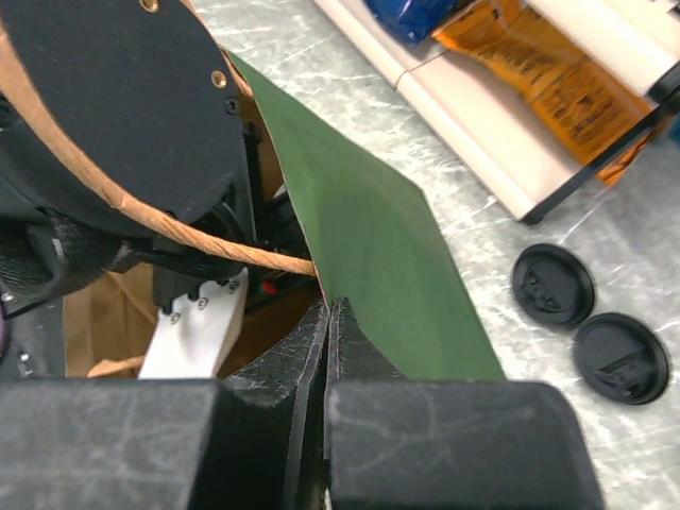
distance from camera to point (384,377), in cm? 7.8
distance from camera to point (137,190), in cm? 9.1
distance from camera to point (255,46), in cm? 56.3
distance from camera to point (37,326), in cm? 41.9
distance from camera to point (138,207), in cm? 9.1
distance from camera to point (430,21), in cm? 50.9
